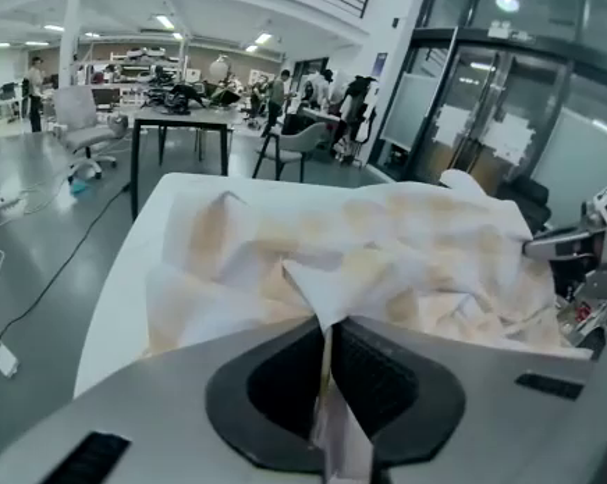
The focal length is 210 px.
So how far away from us is the surface at column 366, row 149 in this picture?
Roughly 3.25 meters.
Are the camera and the surface at column 128, row 189 separated by more than 0.62 meters? Write 1 for yes and 0 for no.
1
Distance of the surface at column 176, row 106 from the lens?
Roughly 0.98 meters from the viewpoint.
Compute the depth of the surface at column 384, row 128 in camera coordinates.
Roughly 3.04 meters from the viewpoint.
